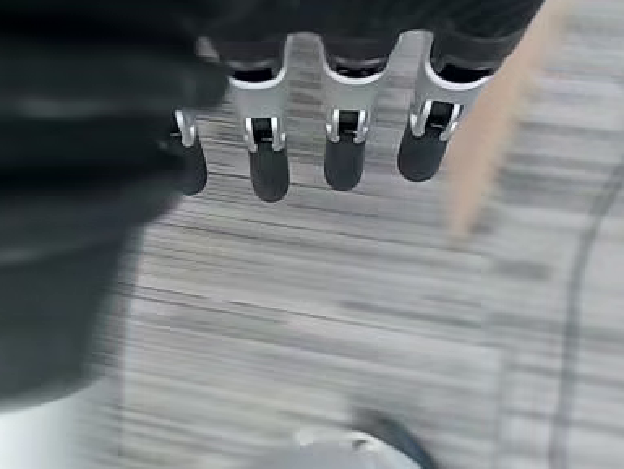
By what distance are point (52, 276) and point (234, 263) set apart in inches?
24.27

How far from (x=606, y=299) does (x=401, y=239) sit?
0.798ft

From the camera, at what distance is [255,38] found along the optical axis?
0.09 m

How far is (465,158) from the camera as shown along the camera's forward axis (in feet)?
1.76

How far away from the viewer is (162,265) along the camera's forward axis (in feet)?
2.20

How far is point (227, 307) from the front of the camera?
2.118ft

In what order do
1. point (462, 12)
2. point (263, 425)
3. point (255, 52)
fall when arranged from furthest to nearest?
point (263, 425)
point (255, 52)
point (462, 12)

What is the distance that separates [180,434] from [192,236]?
0.26 metres

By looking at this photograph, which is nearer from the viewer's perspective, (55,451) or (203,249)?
(55,451)

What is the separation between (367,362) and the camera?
61.5 cm

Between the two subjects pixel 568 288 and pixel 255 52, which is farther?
pixel 568 288

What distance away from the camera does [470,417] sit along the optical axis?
1.935 feet

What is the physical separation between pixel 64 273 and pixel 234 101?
0.10m

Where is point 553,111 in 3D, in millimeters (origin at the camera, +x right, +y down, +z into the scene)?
(313, -157, 746)

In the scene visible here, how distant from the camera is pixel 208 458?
57.3 centimetres

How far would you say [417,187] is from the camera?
0.70m

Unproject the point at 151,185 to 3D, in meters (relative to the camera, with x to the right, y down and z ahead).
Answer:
(-0.021, -0.006, 0.066)

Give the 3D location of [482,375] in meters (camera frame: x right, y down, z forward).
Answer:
(0.196, 0.165, 0.609)

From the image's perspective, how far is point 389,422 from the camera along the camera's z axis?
23.14 inches

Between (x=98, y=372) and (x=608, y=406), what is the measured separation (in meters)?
0.65

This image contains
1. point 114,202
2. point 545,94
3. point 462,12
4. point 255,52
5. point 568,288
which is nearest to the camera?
point 114,202

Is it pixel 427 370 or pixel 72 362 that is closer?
pixel 72 362

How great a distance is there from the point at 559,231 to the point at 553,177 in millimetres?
73
